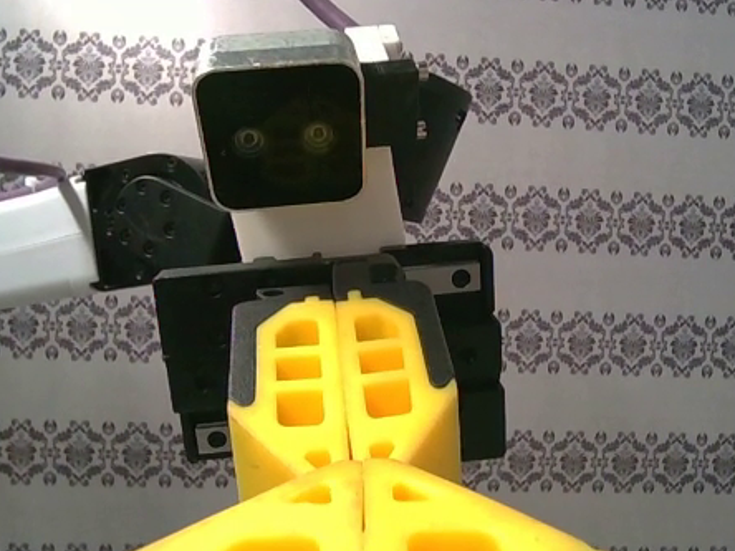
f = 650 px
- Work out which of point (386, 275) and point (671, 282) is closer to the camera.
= point (386, 275)
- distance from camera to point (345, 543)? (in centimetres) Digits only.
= 6.9
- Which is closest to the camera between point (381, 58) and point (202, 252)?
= point (381, 58)
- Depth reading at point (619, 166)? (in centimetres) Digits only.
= 71.3
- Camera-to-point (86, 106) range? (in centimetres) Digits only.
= 66.2
